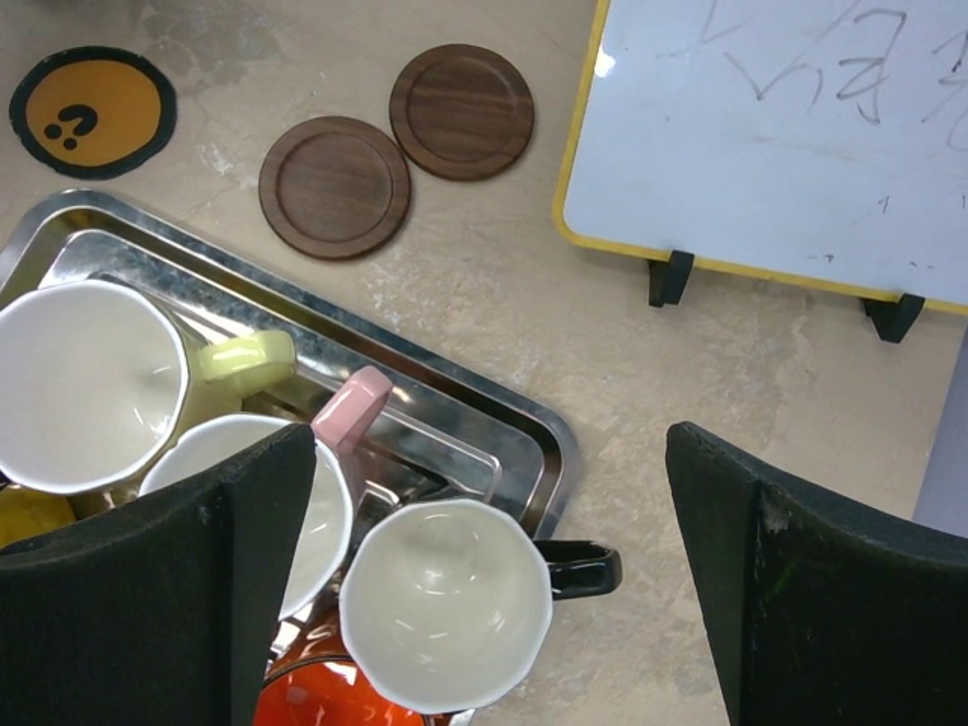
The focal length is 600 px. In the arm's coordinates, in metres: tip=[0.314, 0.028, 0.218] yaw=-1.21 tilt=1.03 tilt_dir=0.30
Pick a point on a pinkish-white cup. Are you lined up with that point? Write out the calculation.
Pinkish-white cup: at (354, 407)
Spot straight below the gripper: (460, 443)
Error right in the image ≈ -0.048 m
Error up in the image ≈ 0.014 m
Image right, in the arm's axes = (cos(yaw), sin(yaw)) = (cos(-1.21), sin(-1.21)) = (0.353, -0.936)
Image up, in the arm's axes = (-sin(yaw), cos(yaw)) = (0.936, 0.353)
Move = error right * image right + error up * image up = -0.048 * (0.353, -0.936) + 0.014 * (0.936, 0.353) = (-0.004, 0.050) m
New position = tip + move = (0.314, 0.028) + (-0.004, 0.050) = (0.310, 0.078) m
Length of the move = sqrt((-0.004)^2 + 0.050^2) = 0.050 m
Lined up (within 0.02 m)? 0.050 >= 0.02, so no
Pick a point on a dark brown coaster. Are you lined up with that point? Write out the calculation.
Dark brown coaster: at (462, 105)
Spot straight below the gripper: (460, 443)
Error right in the image ≈ 0.000 m
Error up in the image ≈ 0.210 m
Image right, in the arm's axes = (cos(yaw), sin(yaw)) = (cos(-1.21), sin(-1.21)) = (0.353, -0.936)
Image up, in the arm's axes = (-sin(yaw), cos(yaw)) = (0.936, 0.353)
Move = error right * image right + error up * image up = 0.000 * (0.353, -0.936) + 0.210 * (0.936, 0.353) = (0.197, 0.074) m
New position = tip + move = (0.314, 0.028) + (0.197, 0.074) = (0.511, 0.102) m
Length of the move = sqrt(0.197^2 + 0.074^2) = 0.210 m
Lined up (within 0.02 m)? 0.210 >= 0.02, so no
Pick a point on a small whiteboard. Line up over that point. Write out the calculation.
Small whiteboard: at (778, 139)
Spot straight below the gripper: (460, 443)
Error right in the image ≈ 0.169 m
Error up in the image ≈ 0.162 m
Image right, in the arm's axes = (cos(yaw), sin(yaw)) = (cos(-1.21), sin(-1.21)) = (0.353, -0.936)
Image up, in the arm's axes = (-sin(yaw), cos(yaw)) = (0.936, 0.353)
Move = error right * image right + error up * image up = 0.169 * (0.353, -0.936) + 0.162 * (0.936, 0.353) = (0.211, -0.101) m
New position = tip + move = (0.314, 0.028) + (0.211, -0.101) = (0.525, -0.073) m
Length of the move = sqrt(0.211^2 + (-0.101)^2) = 0.234 m
Lined up already (within 0.02 m)? 0.234 >= 0.02, so no
